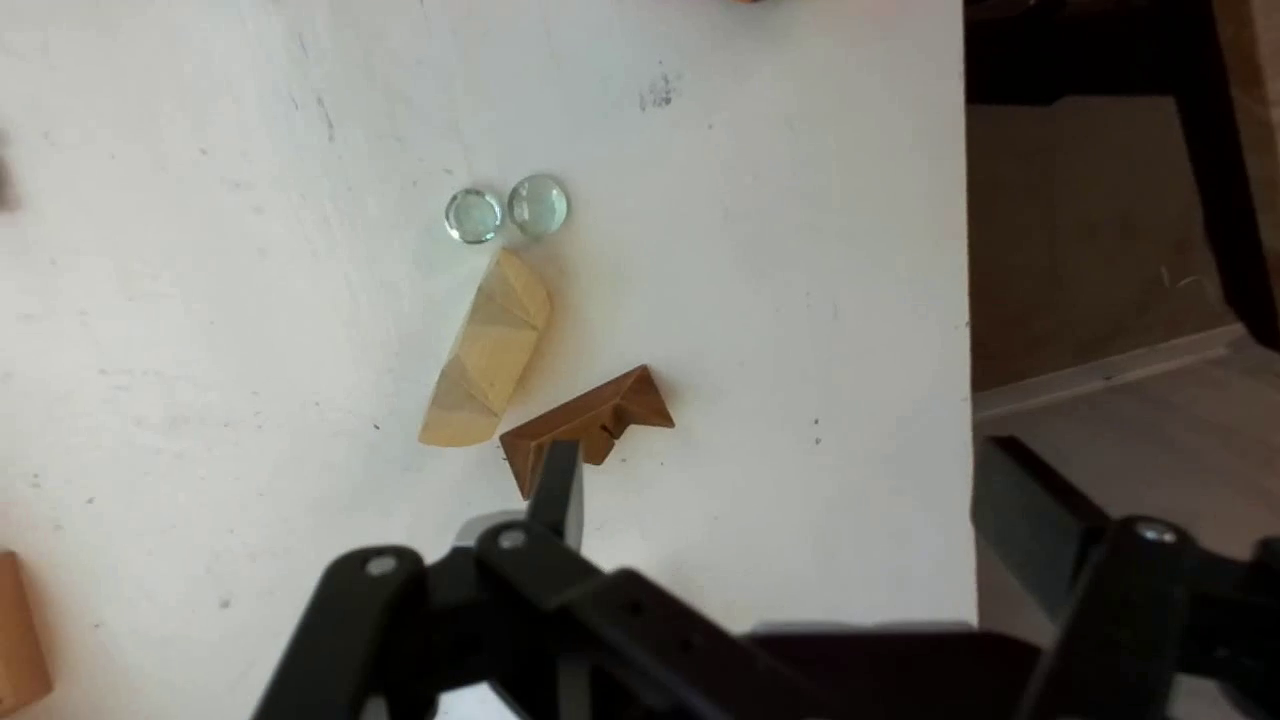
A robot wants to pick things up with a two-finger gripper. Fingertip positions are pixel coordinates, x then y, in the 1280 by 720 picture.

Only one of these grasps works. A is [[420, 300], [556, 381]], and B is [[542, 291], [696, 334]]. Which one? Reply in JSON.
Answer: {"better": "A", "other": "finger_hits_object"}

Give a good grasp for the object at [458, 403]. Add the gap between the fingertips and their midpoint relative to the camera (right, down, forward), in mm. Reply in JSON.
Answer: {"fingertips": [[426, 320], [549, 368]], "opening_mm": 47, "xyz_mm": [-56, -7, 264]}

